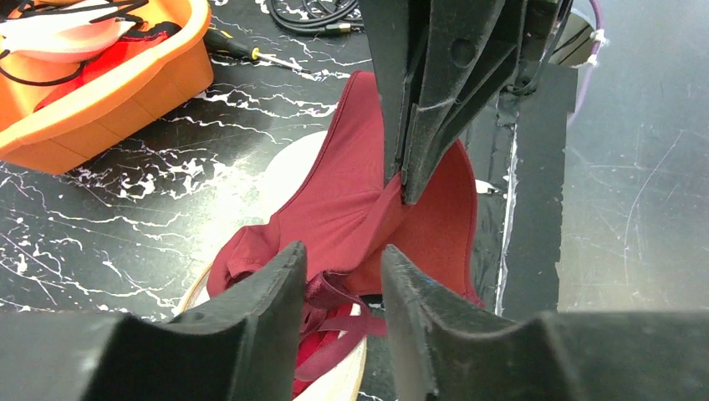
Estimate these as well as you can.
[request] From where this photo was taken, how far away is the spot at <450, 299>? Roughly is fine. Write numbers in words.
[reply] Eighty-five millimetres
[request] From where this photo was taken, how far away is the spot at <573, 183>? Roughly is fine. Write numbers in words.
[reply] Three hundred eighty-two millimetres
[request] From where this photo was taken, how far away is the spot at <536, 55>? Roughly is fine. Write numbers in words.
[reply] One hundred fifty millimetres
[request] From where this photo was taken, how far away is the spot at <572, 257>? Roughly is fine. Write numbers in words.
[reply] Three hundred fifty-six millimetres
[request] From where this photo was taken, how far away is the spot at <625, 218>? Roughly is fine. Write numbers in words.
[reply] Three hundred sixty-eight millimetres
[request] From where this photo was taken, how far away is the spot at <108, 190>? Roughly is fine. Write numbers in words.
[reply] Four hundred seven millimetres
[request] I want to know how far the spot at <450, 299> is from the spot at <246, 68>. Roughly is fine. Write numbers in words.
[reply] Four hundred forty-five millimetres
